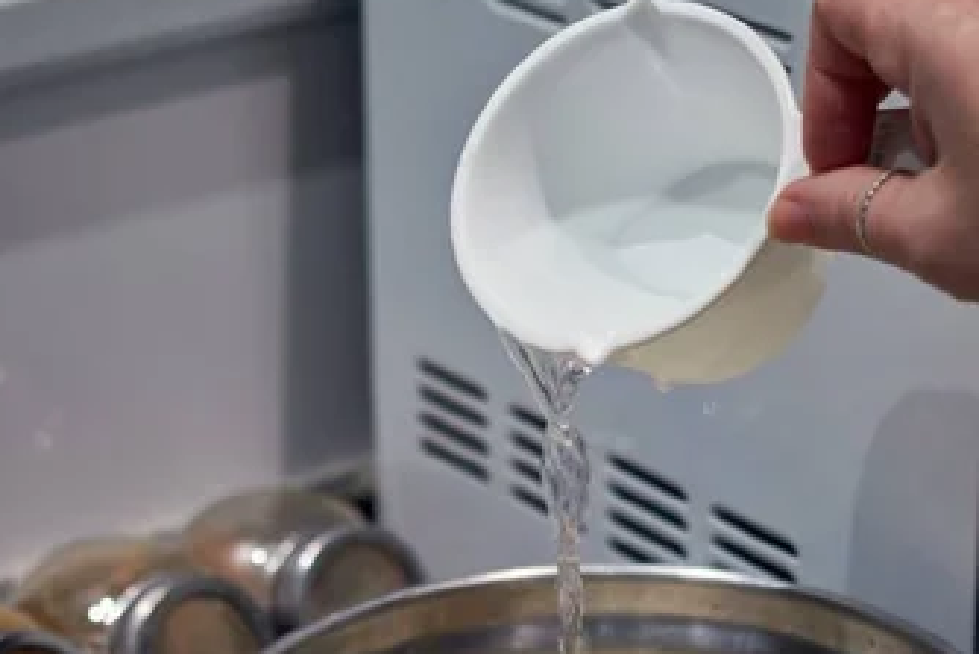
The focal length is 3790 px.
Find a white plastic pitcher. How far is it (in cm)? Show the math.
Location: (640, 197)
Opposite edges: (622, 7), (660, 382)
Span in pixels = √((660 - 622)² + (382 - 7)²) = 377 px
True span ≈ 8.7 cm
Distance = focal length · true span / span in pixels = 3790 · 8.7 / 377 = 87.5 cm
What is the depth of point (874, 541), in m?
0.955
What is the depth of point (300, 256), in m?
1.164
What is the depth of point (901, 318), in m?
0.921
